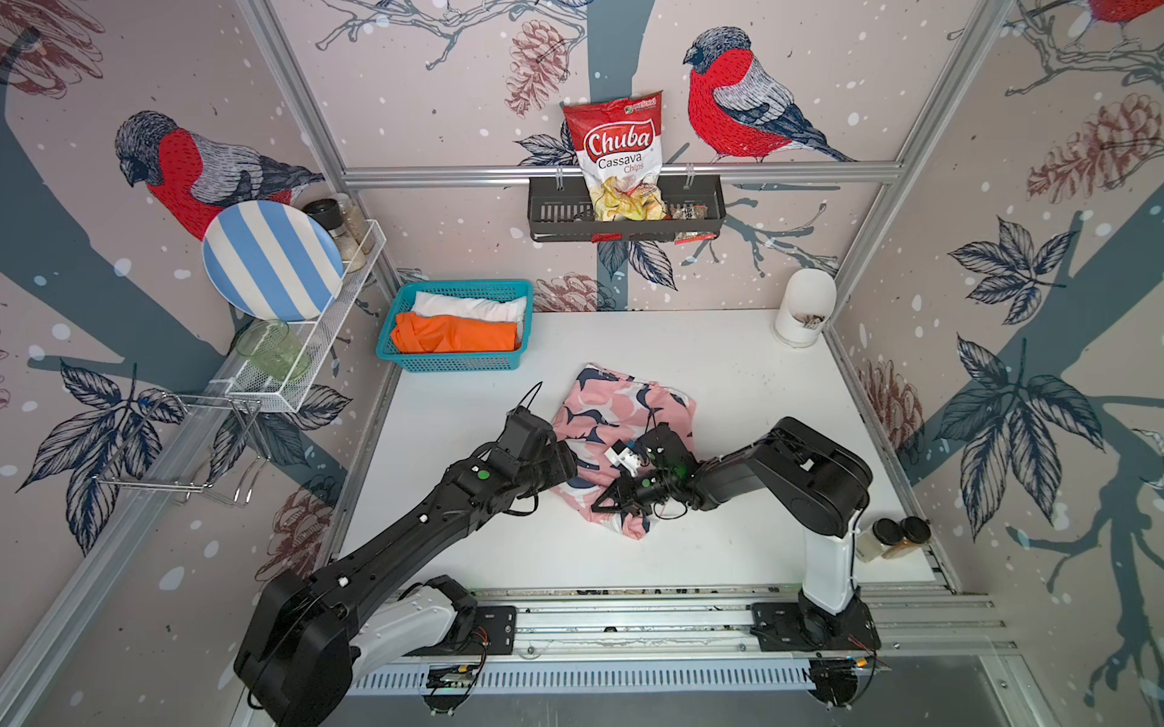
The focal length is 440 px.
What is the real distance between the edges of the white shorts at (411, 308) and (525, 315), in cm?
30.2
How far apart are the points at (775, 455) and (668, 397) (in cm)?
48.1
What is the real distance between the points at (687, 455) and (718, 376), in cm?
35.5
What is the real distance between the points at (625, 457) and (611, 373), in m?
0.260
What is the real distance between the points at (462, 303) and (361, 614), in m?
0.836
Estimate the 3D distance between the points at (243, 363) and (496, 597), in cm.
57.9
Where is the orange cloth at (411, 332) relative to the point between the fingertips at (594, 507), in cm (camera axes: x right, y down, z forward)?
-45.0, -35.7, 20.7
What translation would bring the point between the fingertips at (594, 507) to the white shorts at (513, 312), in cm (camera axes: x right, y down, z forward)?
-21.1, -41.1, 26.4
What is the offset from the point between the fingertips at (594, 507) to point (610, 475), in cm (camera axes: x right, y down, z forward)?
3.4, -5.1, 4.4
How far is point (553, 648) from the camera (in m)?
0.738
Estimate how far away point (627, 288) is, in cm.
123.8
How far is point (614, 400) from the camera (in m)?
1.056
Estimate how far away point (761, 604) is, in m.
0.766
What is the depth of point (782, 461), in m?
0.544
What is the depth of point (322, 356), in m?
0.734
